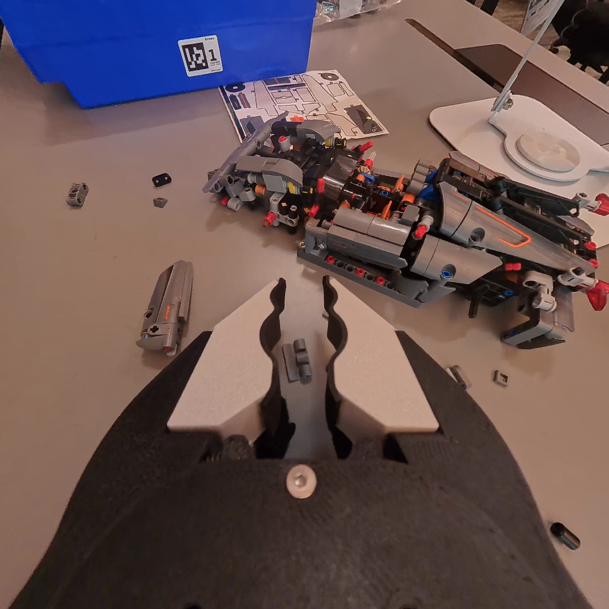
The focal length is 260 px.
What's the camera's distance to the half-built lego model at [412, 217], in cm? about 15.8 cm
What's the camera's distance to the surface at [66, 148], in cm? about 24.4 cm
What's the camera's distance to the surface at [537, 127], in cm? about 29.8 cm
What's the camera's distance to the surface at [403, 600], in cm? about 3.7 cm
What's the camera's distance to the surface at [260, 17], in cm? about 26.6 cm
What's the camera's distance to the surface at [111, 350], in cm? about 16.3 cm
